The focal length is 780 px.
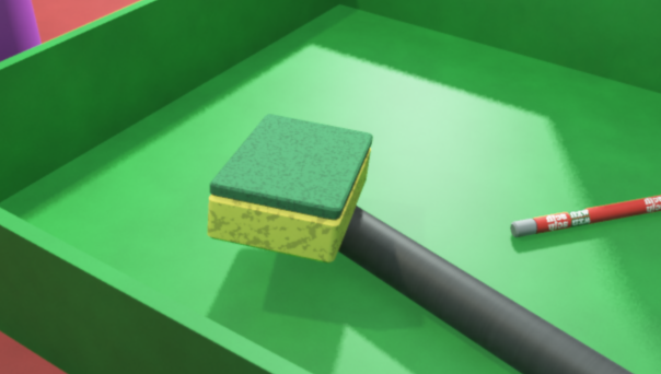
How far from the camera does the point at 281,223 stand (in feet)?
1.078

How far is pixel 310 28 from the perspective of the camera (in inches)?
24.14

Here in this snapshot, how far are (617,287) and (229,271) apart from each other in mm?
190

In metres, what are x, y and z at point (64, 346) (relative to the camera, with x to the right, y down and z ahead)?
(-0.110, 0.065, 0.323)

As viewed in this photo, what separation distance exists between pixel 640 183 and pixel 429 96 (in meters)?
0.151

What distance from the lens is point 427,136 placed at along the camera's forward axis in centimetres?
48.6

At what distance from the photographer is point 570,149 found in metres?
0.474

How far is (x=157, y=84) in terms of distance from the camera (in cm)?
50.1

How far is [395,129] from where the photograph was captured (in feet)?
1.614

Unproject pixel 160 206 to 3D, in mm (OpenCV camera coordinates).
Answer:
(-93, 10, 427)

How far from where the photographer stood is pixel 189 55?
51.8 centimetres

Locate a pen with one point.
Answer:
(606, 212)

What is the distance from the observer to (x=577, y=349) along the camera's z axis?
1.014ft

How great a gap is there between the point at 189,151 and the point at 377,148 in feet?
0.371

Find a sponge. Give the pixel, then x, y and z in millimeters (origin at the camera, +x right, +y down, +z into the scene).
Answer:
(290, 188), at (-17, 1, 332)
